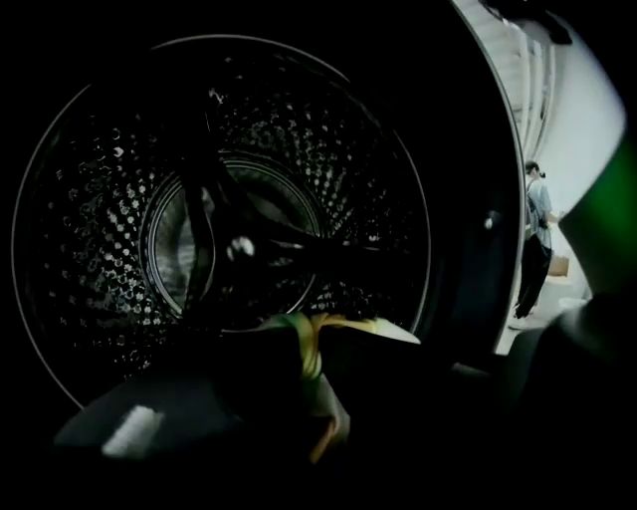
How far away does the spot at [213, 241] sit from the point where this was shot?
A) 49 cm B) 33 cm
B

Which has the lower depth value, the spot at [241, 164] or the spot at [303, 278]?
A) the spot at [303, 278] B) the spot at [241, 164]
B

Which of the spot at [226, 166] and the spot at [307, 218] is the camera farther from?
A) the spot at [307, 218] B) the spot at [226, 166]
A

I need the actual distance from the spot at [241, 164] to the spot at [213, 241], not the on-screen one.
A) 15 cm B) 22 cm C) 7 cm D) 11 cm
B

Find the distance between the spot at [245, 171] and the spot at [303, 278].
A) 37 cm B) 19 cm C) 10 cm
A

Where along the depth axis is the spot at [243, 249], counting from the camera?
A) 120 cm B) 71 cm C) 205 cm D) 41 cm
D

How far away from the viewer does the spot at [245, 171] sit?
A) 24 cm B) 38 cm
B

